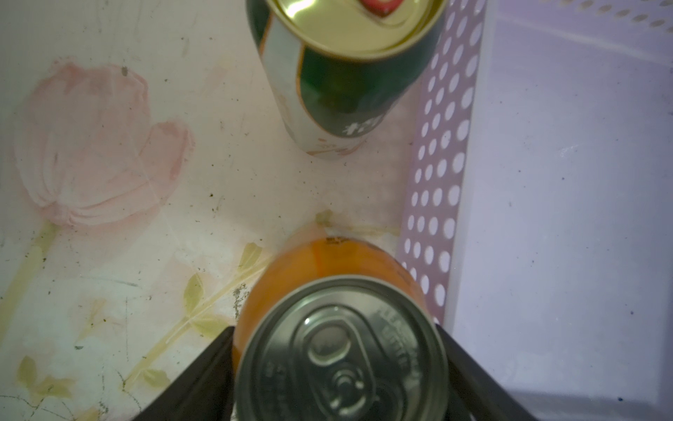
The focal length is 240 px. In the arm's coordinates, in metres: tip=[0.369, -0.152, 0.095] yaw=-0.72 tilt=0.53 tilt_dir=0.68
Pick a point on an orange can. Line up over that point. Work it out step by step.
Orange can: pixel (338, 339)
Going straight down, the gripper lands at: (332, 338)
Offset right in the picture ≈ -0.002 m
Offset up in the picture ≈ 0.016 m
Picture right, in the arm's axes = (cos(yaw), sin(yaw)) = (cos(-0.72), sin(-0.72)) = (0.752, -0.659)
Picture up, in the arm's axes = (-sin(yaw), cos(yaw)) = (0.659, 0.752)
Move = offset right × picture right + offset up × picture up = -0.002 × (0.752, -0.659) + 0.016 × (0.659, 0.752) = (0.009, 0.013) m
Target = tip + move = (0.369, -0.152) + (0.009, 0.013) = (0.378, -0.139) m
Distance to move = √(0.009² + 0.013²) = 0.016 m
Lined up before the move (within 0.02 m)? 0.016 < 0.02, so yes
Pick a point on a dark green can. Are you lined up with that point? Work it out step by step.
Dark green can: pixel (338, 84)
Going straight down, the gripper lands at: (332, 338)
Offset right in the picture ≈ -0.001 m
Offset up in the picture ≈ 0.083 m
Picture right, in the arm's axes = (cos(yaw), sin(yaw)) = (cos(-0.72), sin(-0.72)) = (0.752, -0.659)
Picture up, in the arm's axes = (-sin(yaw), cos(yaw)) = (0.659, 0.752)
Move = offset right × picture right + offset up × picture up = -0.001 × (0.752, -0.659) + 0.083 × (0.659, 0.752) = (0.054, 0.063) m
Target = tip + move = (0.369, -0.152) + (0.054, 0.063) = (0.423, -0.089) m
Distance to move = √(0.054² + 0.063²) = 0.083 m
Lined up (within 0.02 m)? 0.083 ≥ 0.02, so no
